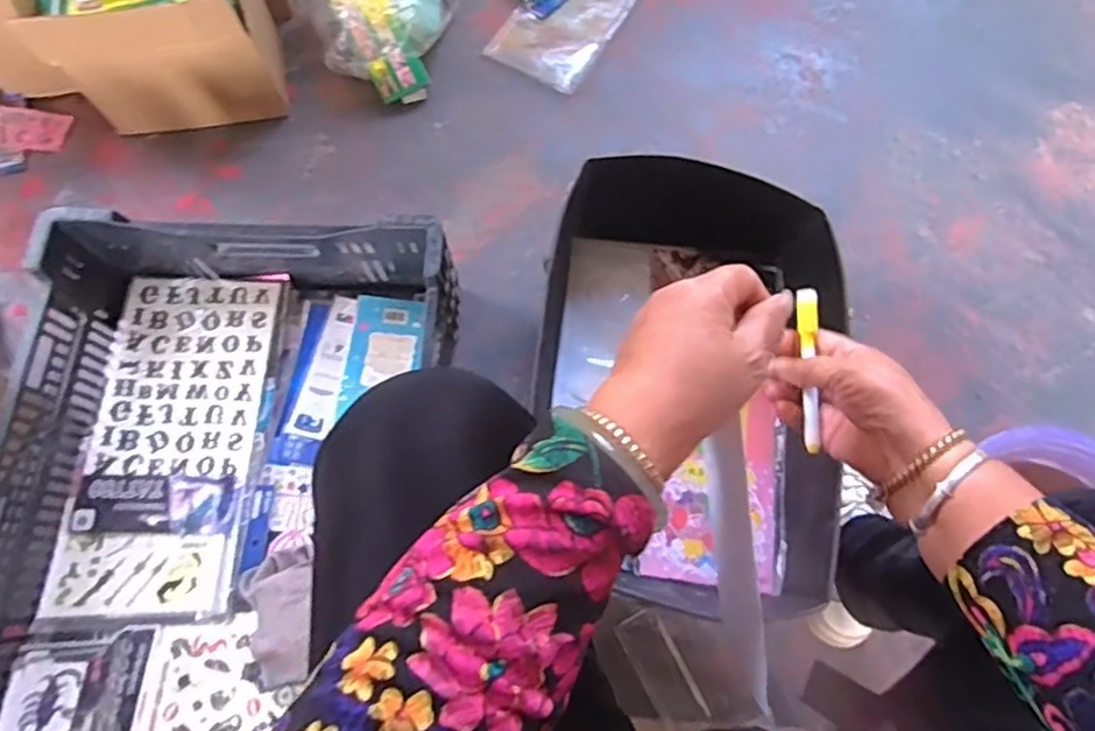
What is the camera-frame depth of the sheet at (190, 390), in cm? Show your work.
Edges: (205, 279), (152, 534)
True span across the view ≈ 28.4 cm
Span in pixels = sqrt((205 - 152)^2 + (534 - 279)^2) = 260 px
Focal length ≈ 690 px
Depth = focal length * true span / span in pixels = 690 * 28.4 / 260 = 75.4 cm
